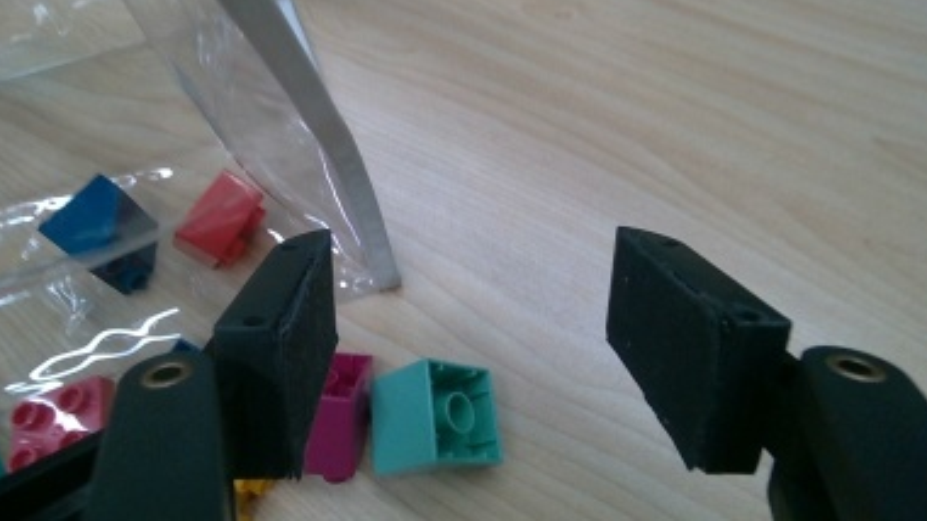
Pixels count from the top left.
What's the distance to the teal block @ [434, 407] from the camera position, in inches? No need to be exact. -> approximately 7 inches
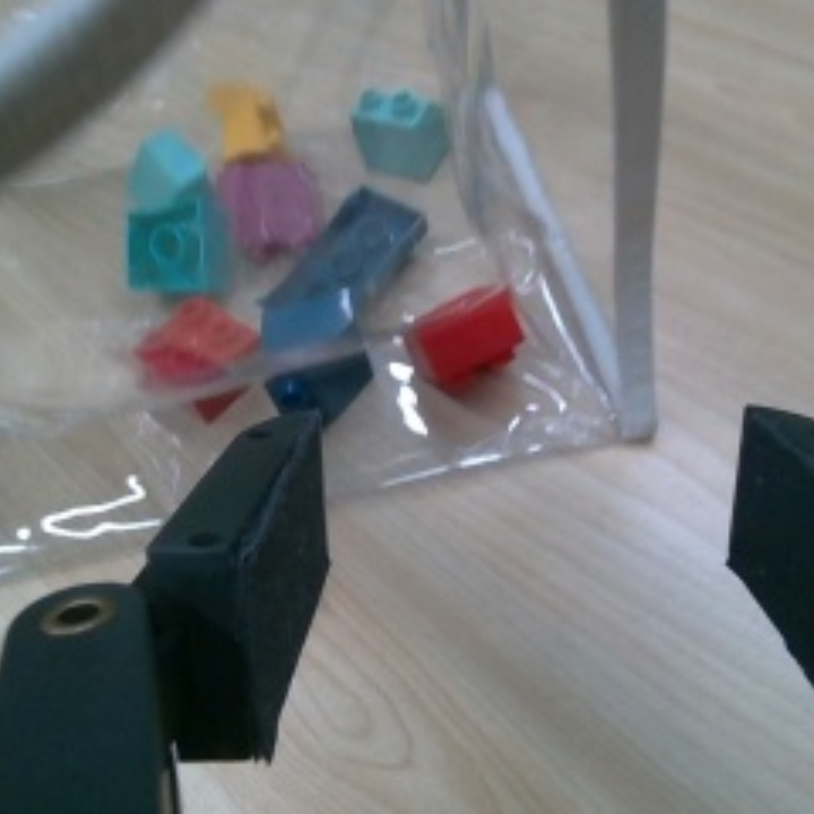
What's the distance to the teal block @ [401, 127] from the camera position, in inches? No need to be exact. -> approximately 11 inches
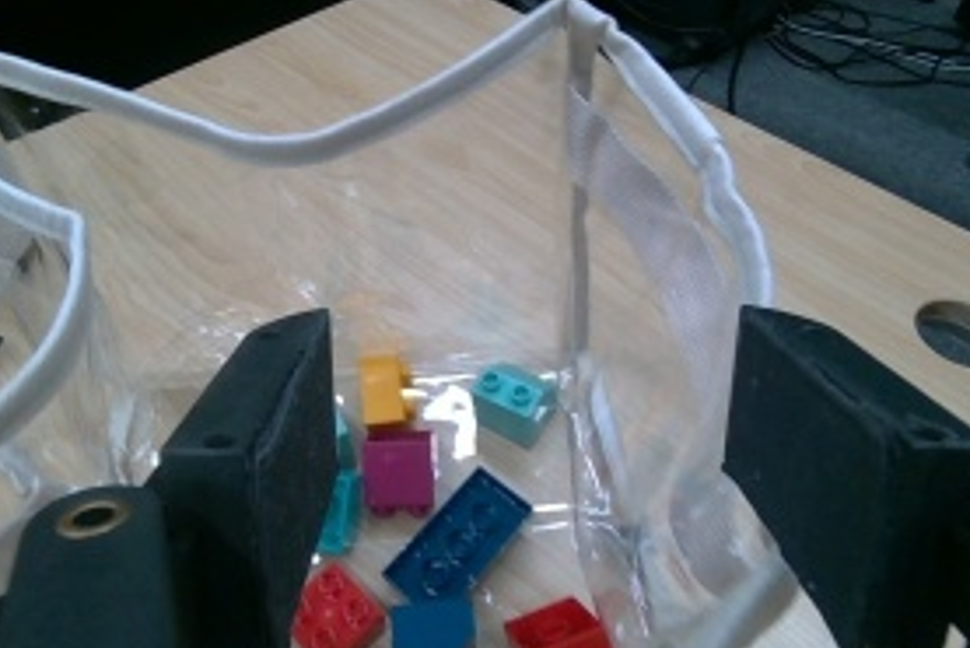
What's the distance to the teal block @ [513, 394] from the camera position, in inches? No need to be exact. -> approximately 14 inches
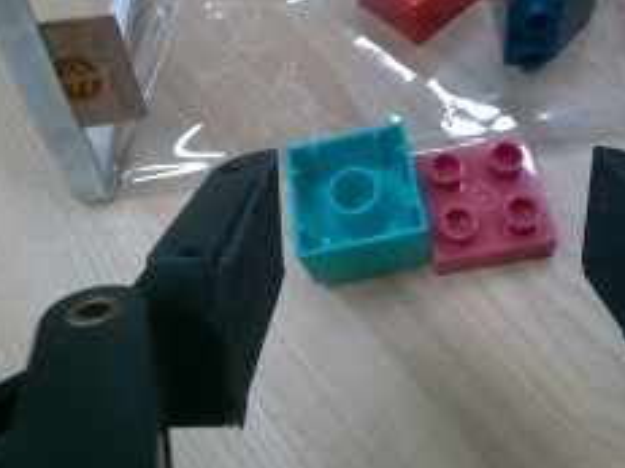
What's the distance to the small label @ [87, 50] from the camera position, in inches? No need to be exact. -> approximately 6 inches
